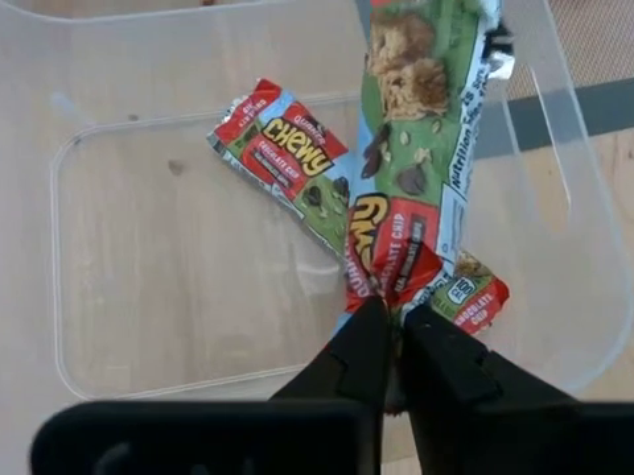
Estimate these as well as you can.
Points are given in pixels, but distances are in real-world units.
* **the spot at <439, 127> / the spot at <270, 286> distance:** 10.2 centimeters
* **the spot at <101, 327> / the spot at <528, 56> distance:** 22.7 centimeters
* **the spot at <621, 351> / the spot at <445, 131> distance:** 14.0 centimeters
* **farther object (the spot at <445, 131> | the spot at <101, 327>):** The spot at <101, 327>
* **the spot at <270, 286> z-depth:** 17.7 centimeters
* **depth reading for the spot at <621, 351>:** 16.9 centimeters
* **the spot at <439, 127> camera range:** 10.1 centimeters
